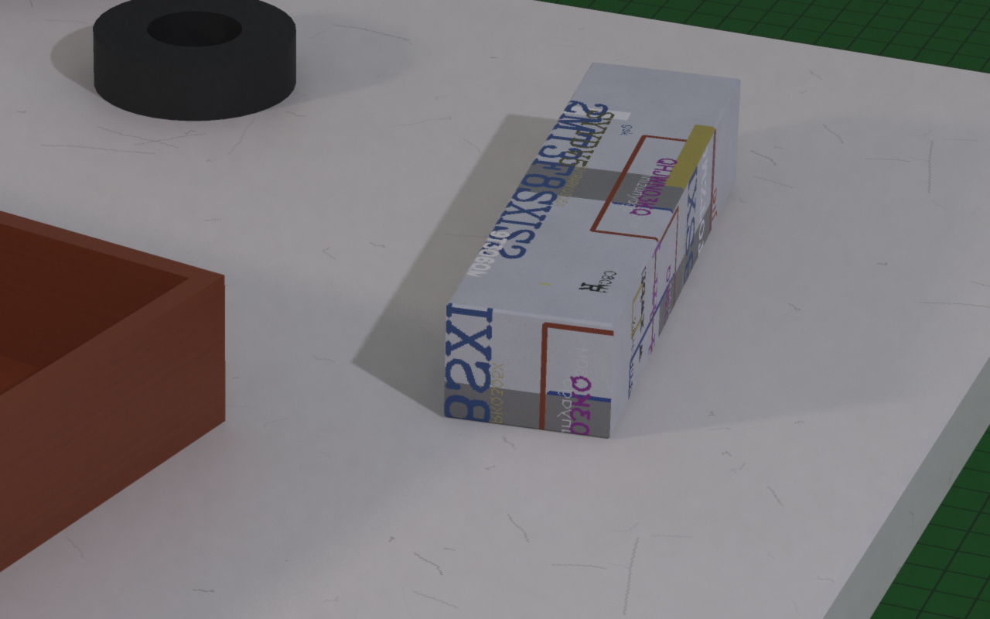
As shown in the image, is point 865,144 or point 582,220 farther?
point 865,144

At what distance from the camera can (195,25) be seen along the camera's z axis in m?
1.462

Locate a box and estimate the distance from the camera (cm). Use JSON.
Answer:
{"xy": [592, 251], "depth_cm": 125.1}

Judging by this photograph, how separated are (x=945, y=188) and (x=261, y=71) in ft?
0.751

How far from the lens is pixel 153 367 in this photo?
1188 mm

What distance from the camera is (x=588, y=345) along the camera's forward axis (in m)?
1.212

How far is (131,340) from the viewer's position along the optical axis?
117.5 cm

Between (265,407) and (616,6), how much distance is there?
91.61 inches

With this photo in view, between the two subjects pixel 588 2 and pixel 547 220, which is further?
pixel 588 2

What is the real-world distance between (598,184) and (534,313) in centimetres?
9.2

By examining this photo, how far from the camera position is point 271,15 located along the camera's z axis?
145.8 centimetres

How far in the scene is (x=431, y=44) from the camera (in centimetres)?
148.8

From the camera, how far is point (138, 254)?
4.001 ft

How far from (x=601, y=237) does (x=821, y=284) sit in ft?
0.303

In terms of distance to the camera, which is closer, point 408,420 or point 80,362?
point 80,362

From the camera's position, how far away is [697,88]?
136.3 cm

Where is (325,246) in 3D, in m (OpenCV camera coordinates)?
(-0.053, -0.020, 1.337)

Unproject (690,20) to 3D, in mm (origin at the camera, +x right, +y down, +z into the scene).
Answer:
(159, -236, 3517)
